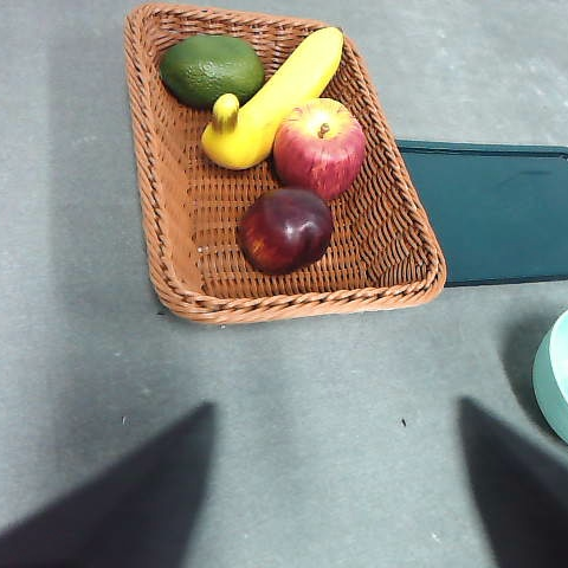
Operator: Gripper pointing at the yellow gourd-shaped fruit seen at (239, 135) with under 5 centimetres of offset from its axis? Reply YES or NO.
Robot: NO
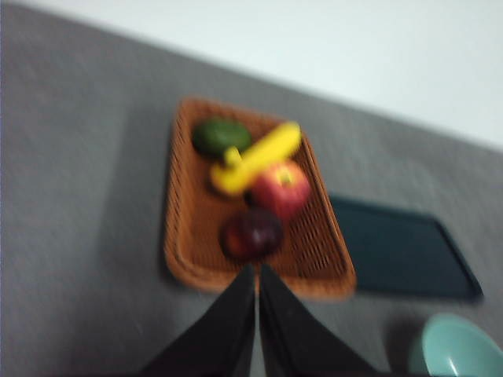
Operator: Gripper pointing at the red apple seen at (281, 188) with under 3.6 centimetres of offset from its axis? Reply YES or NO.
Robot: NO
